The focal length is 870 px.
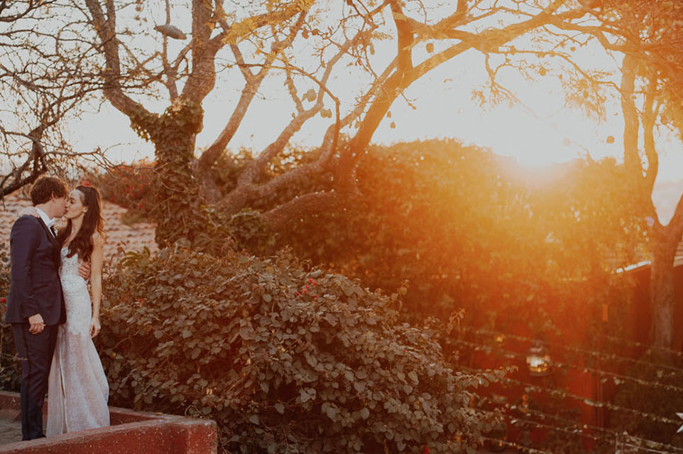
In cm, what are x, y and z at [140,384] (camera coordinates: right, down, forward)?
(-158, 124, 679)

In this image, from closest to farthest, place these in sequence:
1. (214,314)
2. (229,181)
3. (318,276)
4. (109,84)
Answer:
(214,314) < (318,276) < (109,84) < (229,181)

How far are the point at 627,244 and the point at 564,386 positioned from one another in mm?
2415

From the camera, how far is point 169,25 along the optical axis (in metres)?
10.3

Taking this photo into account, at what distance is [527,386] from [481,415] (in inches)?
194

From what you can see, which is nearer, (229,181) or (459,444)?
(459,444)

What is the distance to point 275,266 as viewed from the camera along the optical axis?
25.0 ft

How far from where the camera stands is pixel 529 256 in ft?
41.4

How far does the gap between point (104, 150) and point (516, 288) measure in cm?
645

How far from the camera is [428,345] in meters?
7.55

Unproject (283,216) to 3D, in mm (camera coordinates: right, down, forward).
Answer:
(-870, -160, 13008)

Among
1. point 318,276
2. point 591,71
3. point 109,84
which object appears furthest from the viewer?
point 591,71

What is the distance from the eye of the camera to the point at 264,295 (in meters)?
6.59

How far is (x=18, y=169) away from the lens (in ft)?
29.1

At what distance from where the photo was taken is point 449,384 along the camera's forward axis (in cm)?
721

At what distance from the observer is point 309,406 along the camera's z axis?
6.37 meters

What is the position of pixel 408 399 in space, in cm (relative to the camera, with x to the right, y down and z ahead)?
(53, 136, 686)

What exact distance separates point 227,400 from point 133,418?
679 mm

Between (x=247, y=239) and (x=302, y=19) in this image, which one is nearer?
(x=302, y=19)

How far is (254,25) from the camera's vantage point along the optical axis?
9105 millimetres

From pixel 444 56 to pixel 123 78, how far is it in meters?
3.78

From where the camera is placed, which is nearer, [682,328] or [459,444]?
[459,444]

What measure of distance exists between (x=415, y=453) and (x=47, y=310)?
3.03m
